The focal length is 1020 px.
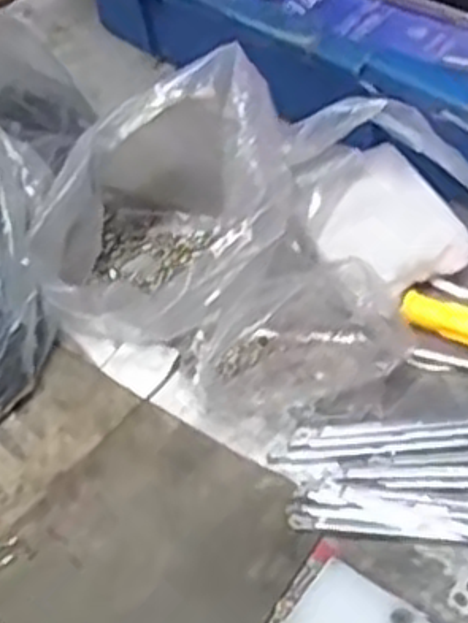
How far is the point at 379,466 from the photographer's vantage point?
417 millimetres

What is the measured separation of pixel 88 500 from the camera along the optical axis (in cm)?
41.9

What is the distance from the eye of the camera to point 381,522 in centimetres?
40.0

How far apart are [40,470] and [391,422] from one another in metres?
0.15

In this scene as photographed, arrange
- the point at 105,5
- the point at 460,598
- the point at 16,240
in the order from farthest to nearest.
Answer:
the point at 105,5
the point at 16,240
the point at 460,598

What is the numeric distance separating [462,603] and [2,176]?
0.25 meters

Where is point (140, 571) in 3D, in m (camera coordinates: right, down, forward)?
(-0.037, 0.103, 0.401)

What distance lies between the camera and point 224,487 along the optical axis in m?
0.42

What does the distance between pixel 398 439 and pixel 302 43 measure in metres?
0.18

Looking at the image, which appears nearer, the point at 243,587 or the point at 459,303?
the point at 243,587

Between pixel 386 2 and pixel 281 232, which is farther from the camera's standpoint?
pixel 386 2

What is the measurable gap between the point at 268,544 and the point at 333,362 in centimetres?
8.4

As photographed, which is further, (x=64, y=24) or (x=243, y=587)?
(x=64, y=24)

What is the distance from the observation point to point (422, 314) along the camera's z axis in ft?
1.49

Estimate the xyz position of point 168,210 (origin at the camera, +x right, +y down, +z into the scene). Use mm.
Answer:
(-32, -50, 513)

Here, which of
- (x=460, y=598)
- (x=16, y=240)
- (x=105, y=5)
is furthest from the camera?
(x=105, y=5)

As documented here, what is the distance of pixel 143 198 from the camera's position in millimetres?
520

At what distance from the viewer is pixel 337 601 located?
380mm

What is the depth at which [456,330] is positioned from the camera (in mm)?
450

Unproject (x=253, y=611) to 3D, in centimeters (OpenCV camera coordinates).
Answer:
(0.7, 11.5, 38.9)

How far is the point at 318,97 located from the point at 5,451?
8.83 inches

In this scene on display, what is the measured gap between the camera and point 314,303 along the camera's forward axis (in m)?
0.46

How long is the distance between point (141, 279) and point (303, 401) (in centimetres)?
10.4
